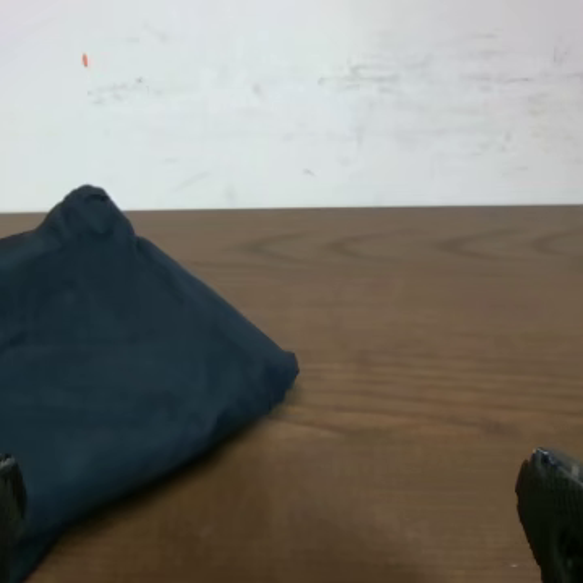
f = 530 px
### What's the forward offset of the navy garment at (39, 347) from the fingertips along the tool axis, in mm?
183 millimetres.

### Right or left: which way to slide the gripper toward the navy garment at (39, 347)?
For the navy garment at (39, 347), it's left.

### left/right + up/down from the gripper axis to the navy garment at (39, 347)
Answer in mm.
Go 132 millimetres left and 87 millimetres down.

